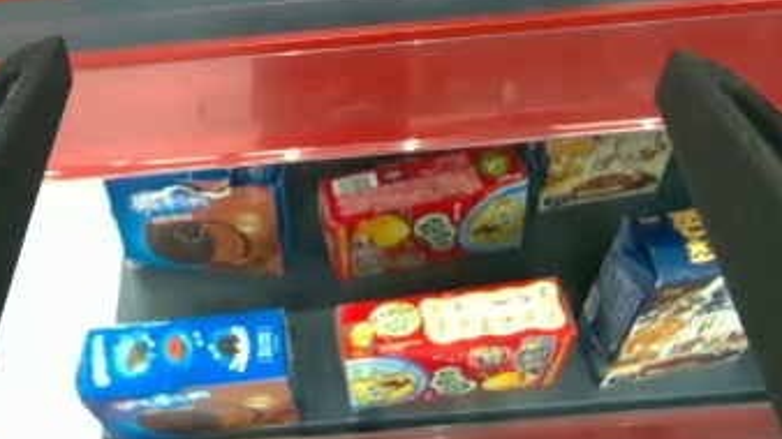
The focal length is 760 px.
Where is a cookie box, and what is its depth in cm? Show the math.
Pixel: (445, 345)
Endpoints: (343, 359), (575, 328)
Span in pixels = sqrt((575 - 343)^2 + (359 - 328)^2) = 234 px
Physical span: about 14.6 cm
Distance from the camera = focal length * physical span / span in pixels = 760 * 14.6 / 234 = 47.4 cm
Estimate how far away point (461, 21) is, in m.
0.21
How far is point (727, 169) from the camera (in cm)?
10.2
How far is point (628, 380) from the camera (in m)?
0.52
